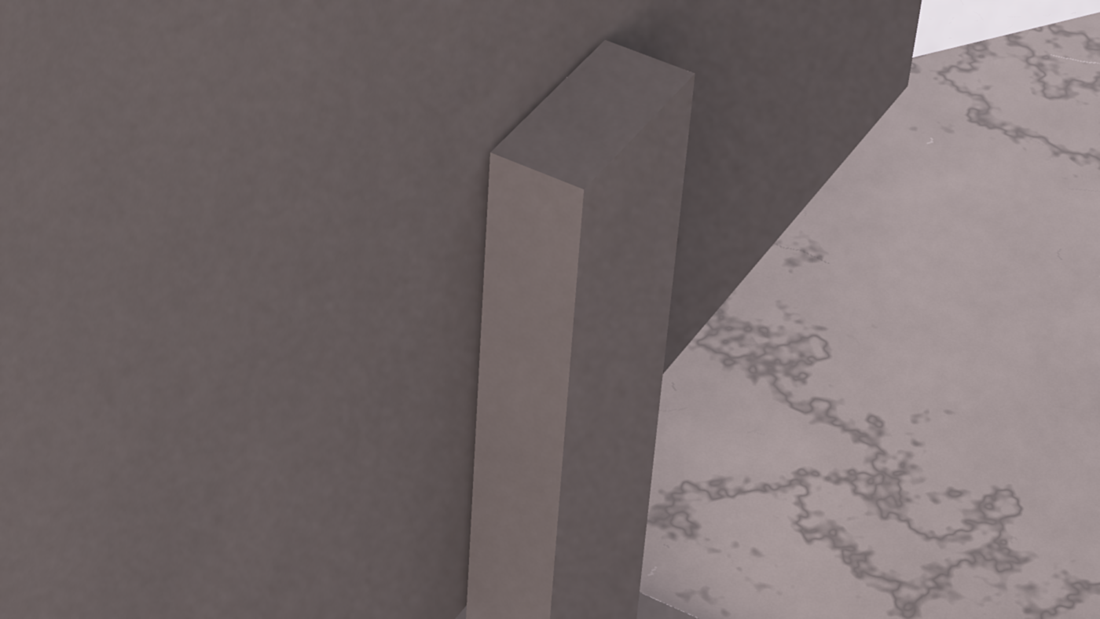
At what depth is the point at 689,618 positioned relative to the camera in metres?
0.932

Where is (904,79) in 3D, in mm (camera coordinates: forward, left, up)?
(959, -118, 77)

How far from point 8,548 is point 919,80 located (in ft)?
2.321

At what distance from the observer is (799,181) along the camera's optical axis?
89.6 cm

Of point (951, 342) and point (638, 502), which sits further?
point (951, 342)

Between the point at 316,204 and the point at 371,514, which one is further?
the point at 371,514

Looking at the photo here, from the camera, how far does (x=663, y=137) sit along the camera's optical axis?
695mm

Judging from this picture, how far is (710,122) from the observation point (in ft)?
2.634

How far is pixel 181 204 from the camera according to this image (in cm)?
55.0

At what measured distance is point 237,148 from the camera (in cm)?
56.2

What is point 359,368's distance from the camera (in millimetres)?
652

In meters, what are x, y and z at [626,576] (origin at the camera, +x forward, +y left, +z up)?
(0.798, -0.021, -0.074)

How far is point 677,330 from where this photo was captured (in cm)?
84.4

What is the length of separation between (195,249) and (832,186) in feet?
1.951

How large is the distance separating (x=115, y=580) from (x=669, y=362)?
29.4cm

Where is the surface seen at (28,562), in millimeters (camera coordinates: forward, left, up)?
(549, 99, -48)

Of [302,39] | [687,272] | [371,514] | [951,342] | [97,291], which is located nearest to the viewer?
[97,291]

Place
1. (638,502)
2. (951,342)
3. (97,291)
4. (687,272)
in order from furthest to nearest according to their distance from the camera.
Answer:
(951,342), (687,272), (638,502), (97,291)

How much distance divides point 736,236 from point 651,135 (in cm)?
17.8

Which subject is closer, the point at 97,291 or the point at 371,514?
the point at 97,291

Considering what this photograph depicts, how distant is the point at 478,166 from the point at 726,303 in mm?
409

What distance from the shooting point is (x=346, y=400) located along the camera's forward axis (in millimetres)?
652
